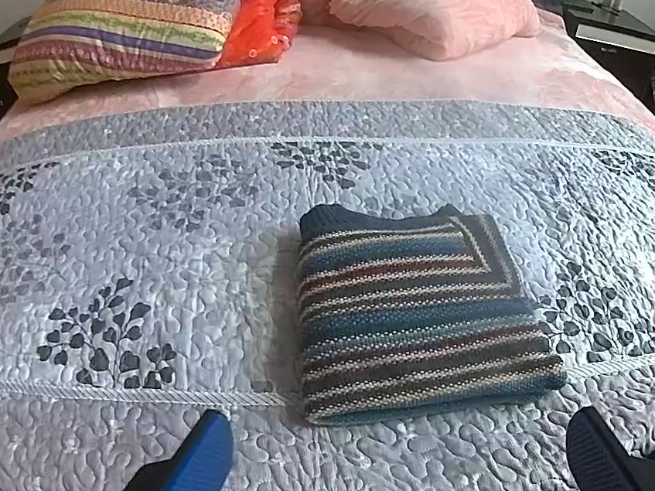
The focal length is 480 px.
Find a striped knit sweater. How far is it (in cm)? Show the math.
Position in the image: (414, 318)
Edges: (298, 317), (534, 302)
Span in pixels = sqrt((534 - 298)^2 + (317 - 302)^2) = 236 px
Physical span: about 26.0 cm
Distance = focal length * physical span / span in pixels = 480 * 26.0 / 236 = 52.9 cm
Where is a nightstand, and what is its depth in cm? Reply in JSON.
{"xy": [615, 24], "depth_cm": 172.4}
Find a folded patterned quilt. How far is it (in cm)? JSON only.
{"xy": [144, 20], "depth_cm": 78.1}
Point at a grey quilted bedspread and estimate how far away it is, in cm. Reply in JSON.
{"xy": [105, 252], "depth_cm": 56.8}
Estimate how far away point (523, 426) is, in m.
0.473
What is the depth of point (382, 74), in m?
1.012
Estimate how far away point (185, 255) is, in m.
0.581
